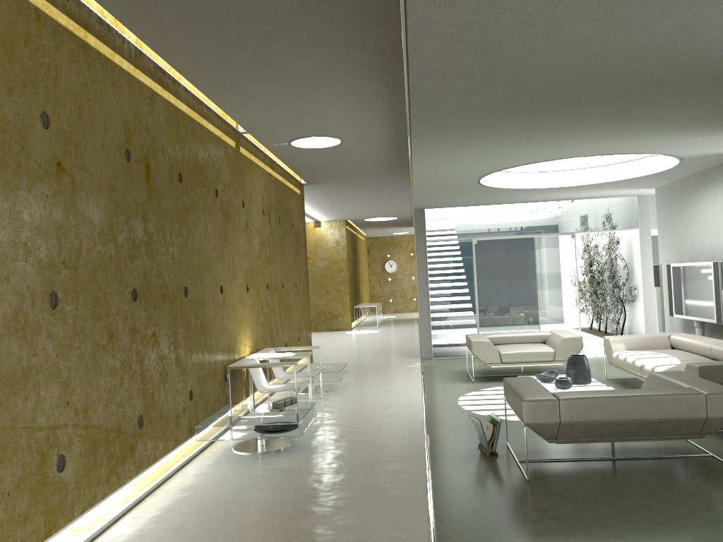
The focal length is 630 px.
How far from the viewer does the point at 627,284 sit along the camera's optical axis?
11.7 meters

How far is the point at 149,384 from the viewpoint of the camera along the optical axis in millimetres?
4615

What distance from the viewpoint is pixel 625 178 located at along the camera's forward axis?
879 centimetres

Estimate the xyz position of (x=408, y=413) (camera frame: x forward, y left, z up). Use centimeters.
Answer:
(680, -51, -155)

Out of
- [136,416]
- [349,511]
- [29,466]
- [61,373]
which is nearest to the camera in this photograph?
[29,466]

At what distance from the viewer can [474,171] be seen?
7475mm

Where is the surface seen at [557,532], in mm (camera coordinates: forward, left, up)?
(3506, -1097, -1465)

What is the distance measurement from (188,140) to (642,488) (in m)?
4.60

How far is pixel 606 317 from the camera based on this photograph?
12531 millimetres

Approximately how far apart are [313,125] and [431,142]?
199 cm

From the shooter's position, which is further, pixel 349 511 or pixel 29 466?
pixel 349 511

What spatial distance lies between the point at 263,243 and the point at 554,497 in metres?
5.35

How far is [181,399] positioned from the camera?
5.22m

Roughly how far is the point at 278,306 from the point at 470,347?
2.79 m

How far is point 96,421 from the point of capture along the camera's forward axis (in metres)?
3.84

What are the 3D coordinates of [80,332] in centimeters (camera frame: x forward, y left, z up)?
(372, 167, -37)

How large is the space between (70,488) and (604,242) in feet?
38.5

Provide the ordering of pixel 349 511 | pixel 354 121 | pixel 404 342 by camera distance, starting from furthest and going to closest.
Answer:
pixel 404 342 > pixel 354 121 > pixel 349 511

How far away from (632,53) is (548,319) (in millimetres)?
7878

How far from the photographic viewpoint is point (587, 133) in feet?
18.8

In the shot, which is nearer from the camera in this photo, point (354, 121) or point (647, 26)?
point (647, 26)

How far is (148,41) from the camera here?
15.0ft

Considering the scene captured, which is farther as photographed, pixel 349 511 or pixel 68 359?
pixel 349 511
